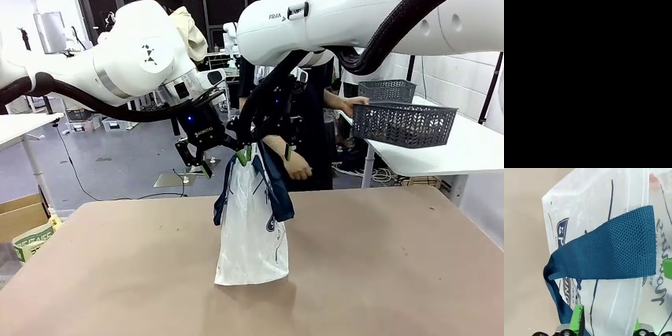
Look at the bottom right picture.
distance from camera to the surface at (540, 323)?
0.389 m
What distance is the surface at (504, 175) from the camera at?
0.303 m
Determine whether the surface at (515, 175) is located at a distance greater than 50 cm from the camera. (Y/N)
N
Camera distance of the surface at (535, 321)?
0.384 m
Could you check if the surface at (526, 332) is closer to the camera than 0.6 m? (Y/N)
Y
